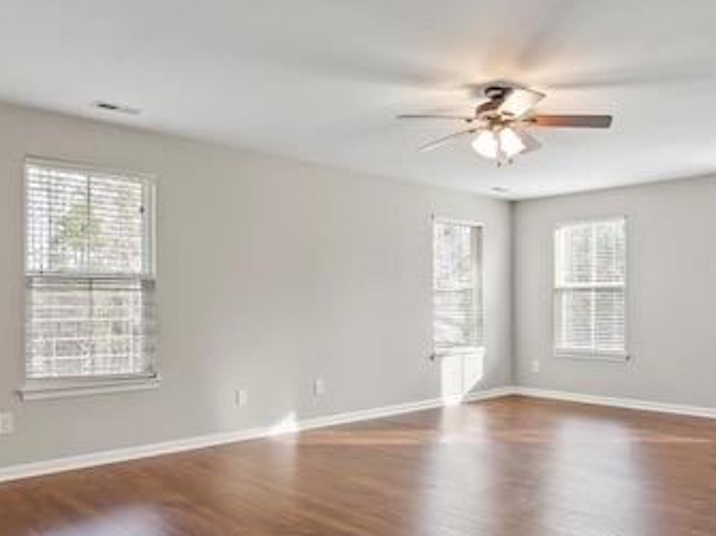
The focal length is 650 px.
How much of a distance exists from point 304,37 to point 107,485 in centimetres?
299

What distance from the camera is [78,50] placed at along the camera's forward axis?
3588 millimetres

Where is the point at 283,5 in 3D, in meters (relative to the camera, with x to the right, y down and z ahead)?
(-0.32, -1.15, 3.01)

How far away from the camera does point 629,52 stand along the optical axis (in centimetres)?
338

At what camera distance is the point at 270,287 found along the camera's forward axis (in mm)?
5783

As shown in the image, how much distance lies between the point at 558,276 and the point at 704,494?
4168 millimetres

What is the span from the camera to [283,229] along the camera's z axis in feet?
19.4

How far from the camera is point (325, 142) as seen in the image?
538 cm

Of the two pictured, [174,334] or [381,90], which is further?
[174,334]

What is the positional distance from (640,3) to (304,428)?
4.39 metres

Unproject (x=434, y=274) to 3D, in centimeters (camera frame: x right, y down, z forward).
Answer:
(87, 8, 723)

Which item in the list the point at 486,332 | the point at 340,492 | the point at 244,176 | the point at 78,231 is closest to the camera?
the point at 340,492

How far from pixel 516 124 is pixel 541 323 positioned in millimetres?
4295

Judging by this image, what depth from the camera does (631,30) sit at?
3134 millimetres

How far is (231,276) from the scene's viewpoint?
5.54 m

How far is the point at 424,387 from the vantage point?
23.0 ft

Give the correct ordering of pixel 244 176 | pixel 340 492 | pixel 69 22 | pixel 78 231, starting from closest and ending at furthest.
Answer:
pixel 69 22
pixel 340 492
pixel 78 231
pixel 244 176

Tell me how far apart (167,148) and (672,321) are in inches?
201

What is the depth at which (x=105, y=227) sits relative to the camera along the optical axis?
4.93m

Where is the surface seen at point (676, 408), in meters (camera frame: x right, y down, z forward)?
(3.29, 1.46, 6.44)

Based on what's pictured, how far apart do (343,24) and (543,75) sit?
125 cm

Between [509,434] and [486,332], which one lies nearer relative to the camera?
[509,434]

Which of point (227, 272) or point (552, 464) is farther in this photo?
point (227, 272)
